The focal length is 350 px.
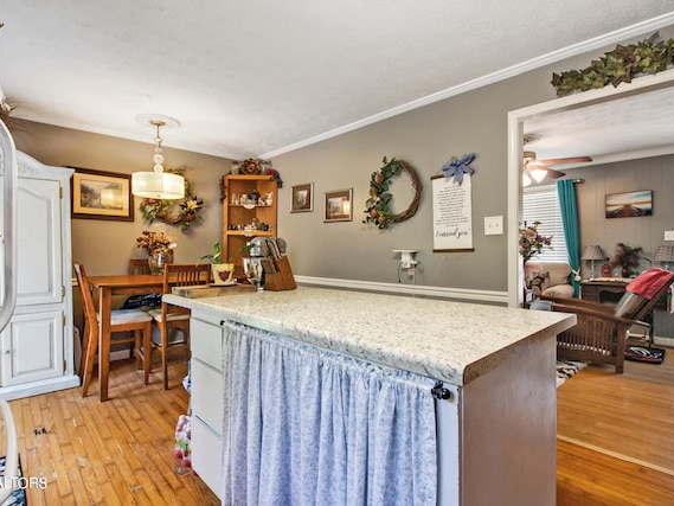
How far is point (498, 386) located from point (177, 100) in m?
2.94

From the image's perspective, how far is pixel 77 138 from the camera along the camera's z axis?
325cm

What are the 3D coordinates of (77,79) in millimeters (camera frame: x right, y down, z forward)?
(-1826, -1216, 2373)

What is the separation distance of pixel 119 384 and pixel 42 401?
510mm

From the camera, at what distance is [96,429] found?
216 cm

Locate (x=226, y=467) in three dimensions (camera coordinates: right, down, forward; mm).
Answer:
(-422, 817, 1314)

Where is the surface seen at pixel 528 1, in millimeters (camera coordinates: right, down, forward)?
(908, -1194, 1715)

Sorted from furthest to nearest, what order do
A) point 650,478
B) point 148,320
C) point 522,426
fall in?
point 148,320
point 650,478
point 522,426

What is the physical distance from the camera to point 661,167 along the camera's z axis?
4583 mm

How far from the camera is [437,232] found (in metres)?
2.78

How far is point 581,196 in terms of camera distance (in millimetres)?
5297

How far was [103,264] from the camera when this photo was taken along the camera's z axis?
11.1ft

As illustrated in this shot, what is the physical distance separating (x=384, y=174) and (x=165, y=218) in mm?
2435

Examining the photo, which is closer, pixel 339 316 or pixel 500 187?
pixel 339 316

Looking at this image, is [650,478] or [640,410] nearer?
[650,478]

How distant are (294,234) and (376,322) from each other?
302 cm

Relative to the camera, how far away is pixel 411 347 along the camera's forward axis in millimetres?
828

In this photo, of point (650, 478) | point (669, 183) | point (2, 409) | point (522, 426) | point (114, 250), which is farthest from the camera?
point (669, 183)

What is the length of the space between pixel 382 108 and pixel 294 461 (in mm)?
2726

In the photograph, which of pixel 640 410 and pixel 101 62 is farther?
pixel 640 410

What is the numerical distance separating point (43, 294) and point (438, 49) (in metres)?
3.31

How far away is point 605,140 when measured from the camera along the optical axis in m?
4.20

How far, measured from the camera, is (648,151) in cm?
460
